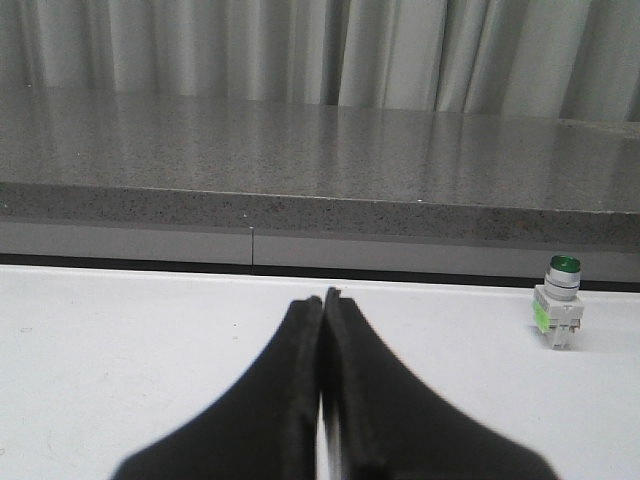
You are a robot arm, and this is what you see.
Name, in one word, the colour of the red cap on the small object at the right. Green
How far from the camera would you say pixel 131,435 is? Round it. 33 cm
Find the depth of pixel 385,32. Round it. 106 cm
Identify whichever of pixel 78,237 and pixel 32,363 lies farther from the camera. Pixel 78,237
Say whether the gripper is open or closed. The gripper looks closed, with its dark fingers meeting at the tip.
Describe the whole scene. A dark, pointed gripper reaches in from the bottom over a plain white surface. A small, pale object with a coloured round top sits towards the right. Behind the white surface are a speckled grey slab and a hanging grey curtain.
Find the depth of the green-capped switch seen at 557,316. Round it. 43 cm
